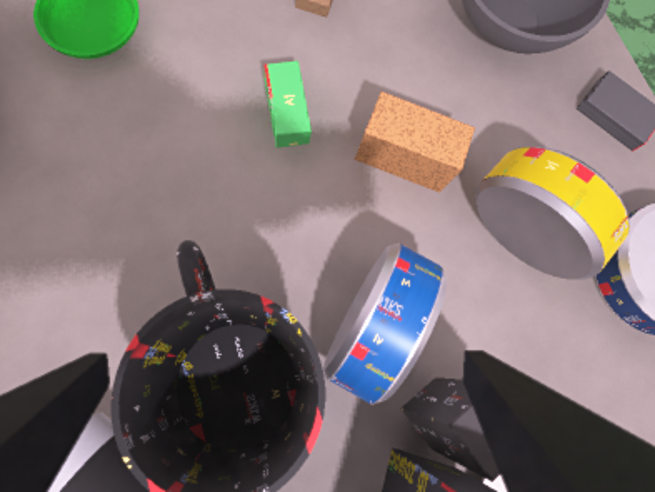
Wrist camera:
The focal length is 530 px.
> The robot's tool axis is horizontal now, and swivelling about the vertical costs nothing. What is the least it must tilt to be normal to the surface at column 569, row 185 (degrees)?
78 degrees
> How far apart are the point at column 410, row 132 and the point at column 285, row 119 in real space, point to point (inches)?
3.2 in
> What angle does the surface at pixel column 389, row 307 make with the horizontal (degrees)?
0 degrees
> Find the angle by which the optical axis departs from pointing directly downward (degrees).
14 degrees
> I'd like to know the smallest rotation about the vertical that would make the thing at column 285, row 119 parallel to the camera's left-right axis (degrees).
80 degrees
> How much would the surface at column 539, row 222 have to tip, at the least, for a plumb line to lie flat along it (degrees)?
0 degrees
